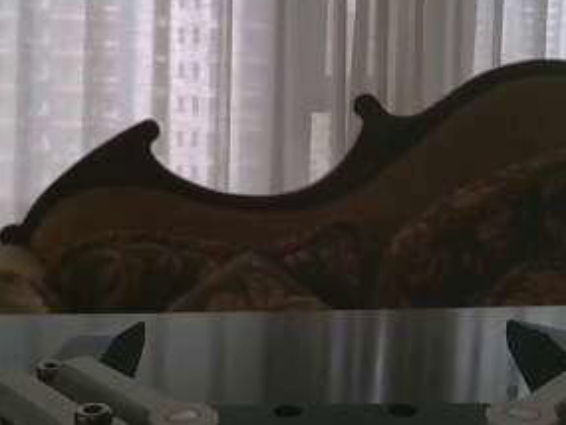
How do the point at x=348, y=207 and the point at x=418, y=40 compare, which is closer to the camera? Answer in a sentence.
Depth-wise, of the point at x=348, y=207 and the point at x=418, y=40, the nearer is the point at x=348, y=207.
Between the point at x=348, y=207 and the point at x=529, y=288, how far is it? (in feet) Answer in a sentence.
The vector from the point at x=529, y=288 to the point at x=348, y=207 has a length of 1.6 ft.
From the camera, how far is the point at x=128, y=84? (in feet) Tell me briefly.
The point at x=128, y=84 sits 8.0 ft from the camera.
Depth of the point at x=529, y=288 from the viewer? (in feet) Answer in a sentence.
The image puts the point at x=529, y=288 at a depth of 5.5 ft.
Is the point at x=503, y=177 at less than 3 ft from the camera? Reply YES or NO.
NO
